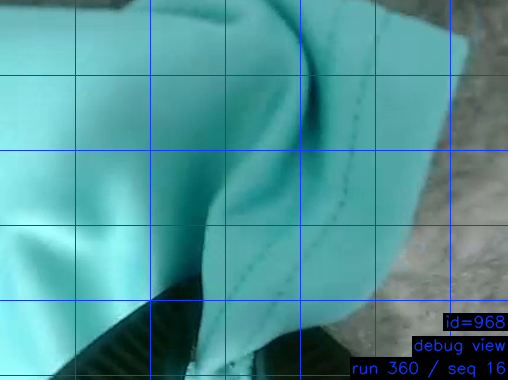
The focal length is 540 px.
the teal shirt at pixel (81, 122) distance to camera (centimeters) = 10
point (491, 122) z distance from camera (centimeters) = 10
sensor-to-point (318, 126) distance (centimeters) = 10
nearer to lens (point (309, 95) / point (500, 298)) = point (309, 95)
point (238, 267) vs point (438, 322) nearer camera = point (238, 267)
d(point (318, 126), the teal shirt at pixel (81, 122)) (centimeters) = 4
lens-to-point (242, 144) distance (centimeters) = 10
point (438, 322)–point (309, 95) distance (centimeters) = 7
